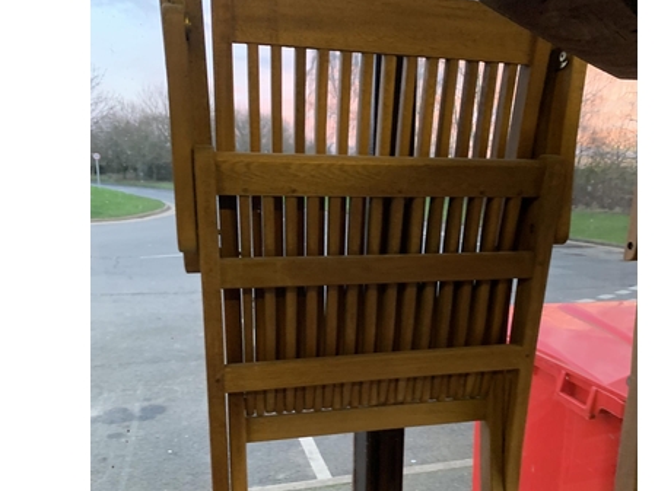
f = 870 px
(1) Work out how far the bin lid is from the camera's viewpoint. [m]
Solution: Estimated at 4.04 metres.
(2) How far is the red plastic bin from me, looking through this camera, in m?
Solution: Roughly 3.85 metres from the viewpoint.
